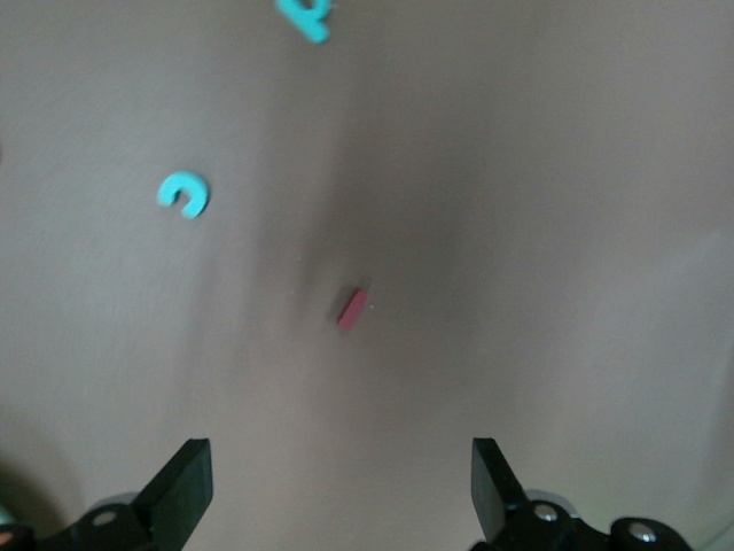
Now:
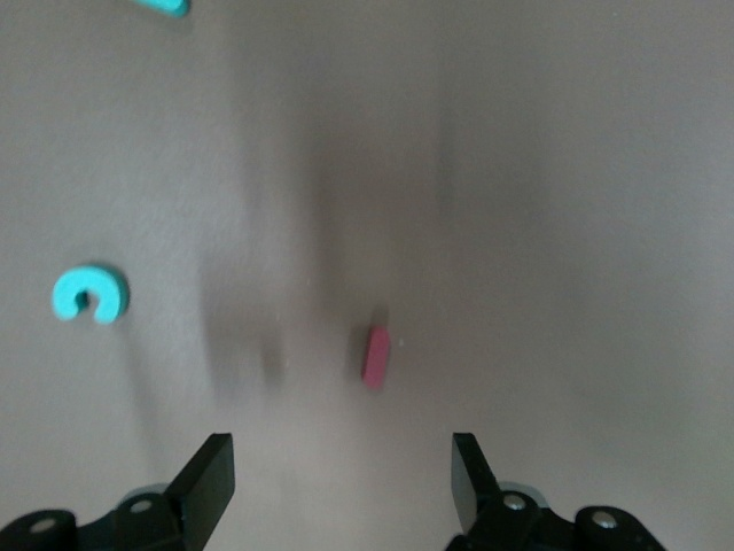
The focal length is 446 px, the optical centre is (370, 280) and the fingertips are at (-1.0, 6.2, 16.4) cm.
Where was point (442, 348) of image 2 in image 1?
[396, 320]
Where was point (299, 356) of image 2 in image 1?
[303, 290]
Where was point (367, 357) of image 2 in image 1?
[347, 308]
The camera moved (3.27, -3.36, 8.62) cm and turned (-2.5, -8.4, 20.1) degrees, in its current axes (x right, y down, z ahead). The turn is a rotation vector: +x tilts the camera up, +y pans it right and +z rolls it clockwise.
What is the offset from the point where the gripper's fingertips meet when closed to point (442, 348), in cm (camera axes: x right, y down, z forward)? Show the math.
Match in image 1: (396, 320)
Lens distortion: small
Corrected for the turn = (396, 320) rotated by (2.5, 8.4, -20.1) degrees = (470, 278)
Parallax in y = 278 − 348 = -70 px
Pixels from centre = 278 − 280 = -2 px
Depth = (focal length × move down − pixels from centre × move ahead) ÷ parallax = (446 × (-3.36) − (-2) × 8.62) ÷ (-70) = (-1498.56 − (-17.24)) ÷ (-70) = -1481.32 ÷ (-70) = 21.2 cm
Right of the camera = (x − centre x) × depth ÷ focal length = (442 − 370) × 21.2 ÷ 446 = 3.4 cm
Down from the camera = (y − centre y) × depth ÷ focal length = (348 − 280) × 21.2 ÷ 446 = 3.2 cm
From the fingertips = (right, down, depth) − fingertips = (3.4, 3.2, 21.2) − (-1.0, 6.2, 16.4) = (4.4, -3.0, 4.8) cm
Would closing now pinch that exact spot? no
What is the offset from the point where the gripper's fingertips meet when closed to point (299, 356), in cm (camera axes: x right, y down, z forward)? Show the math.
Match in image 1: (303, 290)
Lens distortion: small
Corrected for the turn = (303, 290) rotated by (2.5, 8.4, -20.1) degrees = (372, 282)
Parallax in y = 282 − 356 = -74 px
Pixels from centre = 282 − 280 = 2 px
Depth = (focal length × move down − pixels from centre × move ahead) ÷ parallax = (446 × (-3.36) − 2 × 8.62) ÷ (-74) = (-1498.56 − 17.24) ÷ (-74) = -1515.8 ÷ (-74) = 20.5 cm
Right of the camera = (x − centre x) × depth ÷ focal length = (299 − 370) × 20.5 ÷ 446 = -3.3 cm
Down from the camera = (y − centre y) × depth ÷ focal length = (356 − 280) × 20.5 ÷ 446 = 3.5 cm
From the fingertips = (right, down, depth) − fingertips = (-3.3, 3.5, 20.5) − (-1.0, 6.2, 16.4) = (-2.3, -2.7, 4.1) cm
Would closing now pinch that exact spot? no
